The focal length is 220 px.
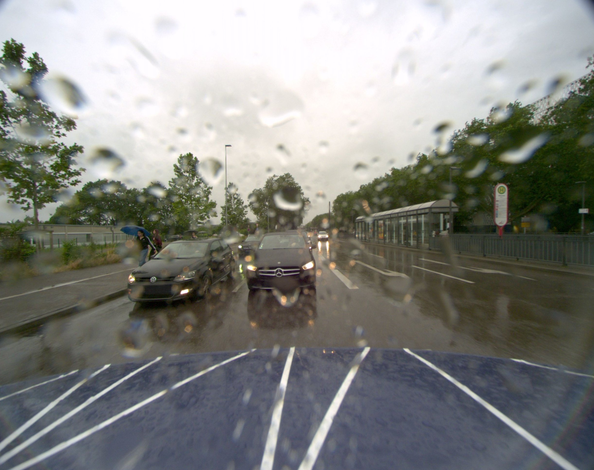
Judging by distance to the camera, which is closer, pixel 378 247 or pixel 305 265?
pixel 305 265

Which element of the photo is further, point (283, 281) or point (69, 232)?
point (69, 232)

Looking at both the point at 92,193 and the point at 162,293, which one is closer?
the point at 162,293

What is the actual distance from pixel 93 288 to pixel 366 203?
69785 millimetres

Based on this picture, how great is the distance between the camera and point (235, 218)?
32589 mm

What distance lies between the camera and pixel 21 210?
840 centimetres

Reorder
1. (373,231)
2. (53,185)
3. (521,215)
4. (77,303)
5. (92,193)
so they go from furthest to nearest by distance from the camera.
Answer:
(92,193) > (521,215) > (373,231) > (53,185) > (77,303)

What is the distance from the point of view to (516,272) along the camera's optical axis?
25.3ft

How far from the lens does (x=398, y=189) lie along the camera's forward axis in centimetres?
5200

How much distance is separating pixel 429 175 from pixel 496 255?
30.4 m

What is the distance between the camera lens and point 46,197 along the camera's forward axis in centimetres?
815

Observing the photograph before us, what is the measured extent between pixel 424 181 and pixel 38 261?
42.1m

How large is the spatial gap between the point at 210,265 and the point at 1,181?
9.30 meters

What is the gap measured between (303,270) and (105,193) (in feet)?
236

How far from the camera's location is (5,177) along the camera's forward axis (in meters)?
8.17

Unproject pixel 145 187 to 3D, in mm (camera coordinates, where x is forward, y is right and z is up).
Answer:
(57849, -40007, 12516)

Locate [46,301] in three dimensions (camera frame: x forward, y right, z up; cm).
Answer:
(529, -610, -161)

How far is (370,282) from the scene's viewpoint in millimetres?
6890

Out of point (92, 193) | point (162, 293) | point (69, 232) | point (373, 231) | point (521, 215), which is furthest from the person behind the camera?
point (92, 193)

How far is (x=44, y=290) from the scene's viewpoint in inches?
239

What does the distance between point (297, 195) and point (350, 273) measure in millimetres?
57172

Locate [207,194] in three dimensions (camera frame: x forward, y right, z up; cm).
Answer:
(2094, -849, 381)

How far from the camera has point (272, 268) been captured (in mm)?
5056
